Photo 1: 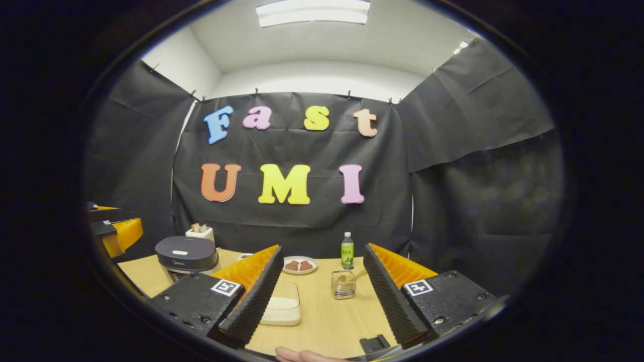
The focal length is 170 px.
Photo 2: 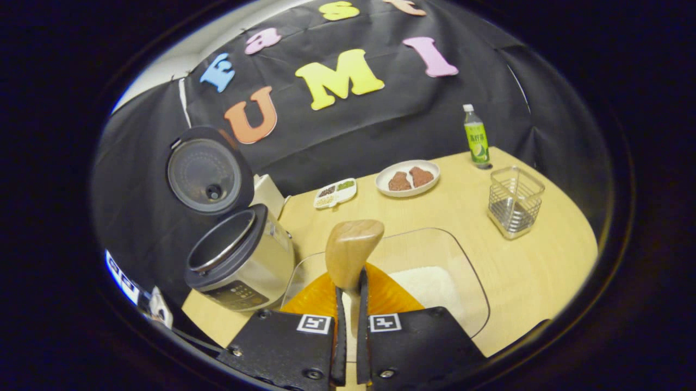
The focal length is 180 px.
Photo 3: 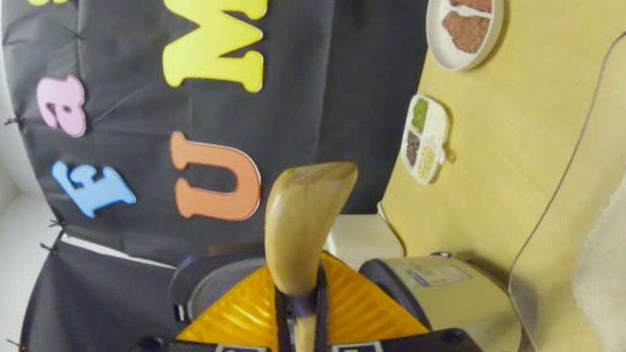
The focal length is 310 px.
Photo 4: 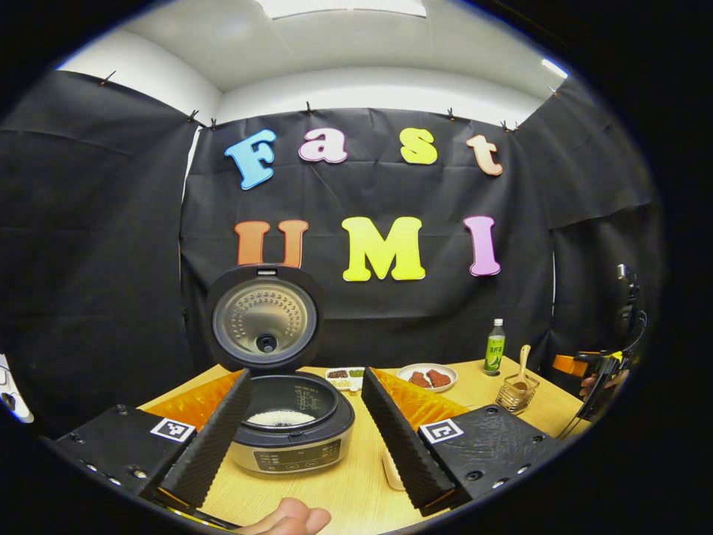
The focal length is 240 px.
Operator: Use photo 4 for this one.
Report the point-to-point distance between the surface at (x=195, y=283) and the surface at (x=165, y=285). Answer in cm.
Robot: 14.6
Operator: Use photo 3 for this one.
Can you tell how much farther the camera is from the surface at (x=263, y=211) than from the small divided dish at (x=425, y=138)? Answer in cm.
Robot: 33.6
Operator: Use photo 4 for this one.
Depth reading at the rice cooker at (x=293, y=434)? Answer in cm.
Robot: 23.3
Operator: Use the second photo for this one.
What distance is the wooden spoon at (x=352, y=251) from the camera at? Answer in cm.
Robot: 9.1
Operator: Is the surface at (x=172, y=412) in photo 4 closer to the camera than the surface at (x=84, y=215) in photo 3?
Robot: Yes.
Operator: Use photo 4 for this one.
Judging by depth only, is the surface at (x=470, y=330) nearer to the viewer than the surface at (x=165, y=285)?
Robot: No.
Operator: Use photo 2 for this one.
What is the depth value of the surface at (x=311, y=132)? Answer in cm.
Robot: 74.0
